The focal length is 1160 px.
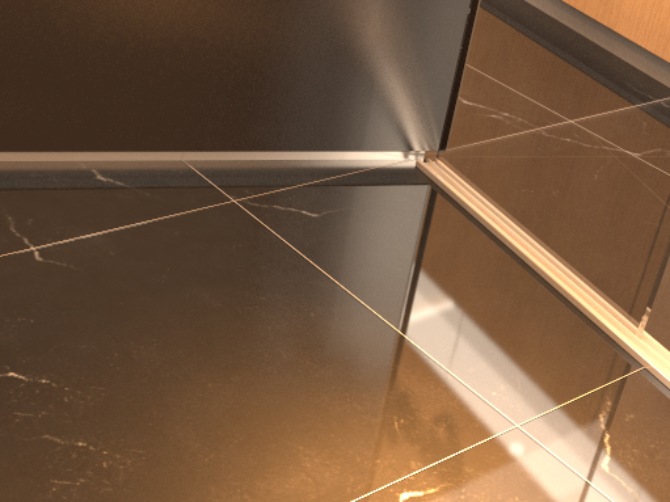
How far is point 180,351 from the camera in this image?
7.77 feet

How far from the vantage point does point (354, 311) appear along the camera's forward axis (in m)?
2.60

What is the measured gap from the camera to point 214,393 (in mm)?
2268

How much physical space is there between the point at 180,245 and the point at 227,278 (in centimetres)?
17

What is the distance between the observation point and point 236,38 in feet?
9.52

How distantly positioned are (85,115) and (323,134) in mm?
632

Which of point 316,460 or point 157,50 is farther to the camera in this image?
point 157,50

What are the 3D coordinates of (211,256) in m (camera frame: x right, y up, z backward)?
(-0.29, -0.01, -2.70)

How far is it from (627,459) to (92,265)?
1218 mm

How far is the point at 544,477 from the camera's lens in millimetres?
2201

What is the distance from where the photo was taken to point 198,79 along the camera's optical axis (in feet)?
9.60

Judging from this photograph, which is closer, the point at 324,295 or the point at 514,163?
the point at 324,295

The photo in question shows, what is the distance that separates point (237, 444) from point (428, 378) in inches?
18.5

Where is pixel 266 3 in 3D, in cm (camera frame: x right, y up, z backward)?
(-17, 61, -288)

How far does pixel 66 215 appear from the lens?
2762 millimetres

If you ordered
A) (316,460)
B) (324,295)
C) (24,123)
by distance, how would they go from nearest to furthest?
(316,460) < (324,295) < (24,123)

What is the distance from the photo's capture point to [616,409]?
2.43 metres

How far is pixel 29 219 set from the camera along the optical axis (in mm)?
2721

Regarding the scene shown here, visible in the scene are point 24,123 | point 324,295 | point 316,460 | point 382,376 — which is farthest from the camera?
point 24,123

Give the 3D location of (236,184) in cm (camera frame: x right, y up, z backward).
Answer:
(-26, 17, -303)

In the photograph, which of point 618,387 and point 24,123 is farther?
point 24,123

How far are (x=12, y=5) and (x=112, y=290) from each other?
0.72 meters

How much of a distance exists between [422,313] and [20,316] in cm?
88
